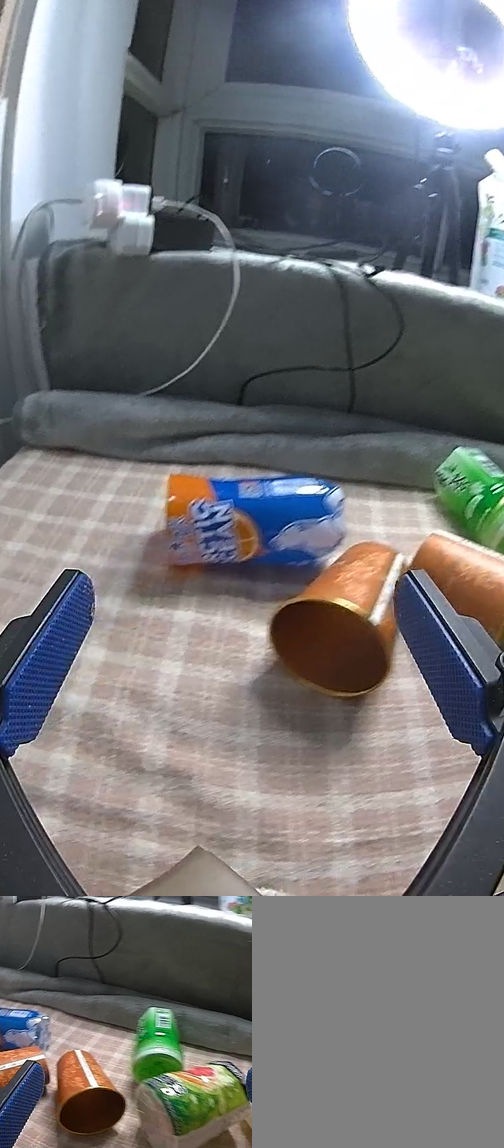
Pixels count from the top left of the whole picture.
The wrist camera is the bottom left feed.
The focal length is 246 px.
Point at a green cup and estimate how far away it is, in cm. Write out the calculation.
Position in the image: (157, 1040)
Edge pixels: (134, 1046), (179, 1040)
Size in pixels = sqrt((179 - 134)^2 + (1046 - 1040)^2) = 45 px
True size ≈ 5.8 cm
Depth = focal length * true size / size in pixels = 246 * 5.8 / 45 = 31.7 cm
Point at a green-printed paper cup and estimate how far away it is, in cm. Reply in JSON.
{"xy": [193, 1105], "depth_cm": 19.1}
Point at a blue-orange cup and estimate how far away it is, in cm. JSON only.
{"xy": [10, 1026], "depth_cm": 30.5}
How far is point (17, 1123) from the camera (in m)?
0.08
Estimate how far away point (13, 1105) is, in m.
0.08
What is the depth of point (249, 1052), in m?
0.35
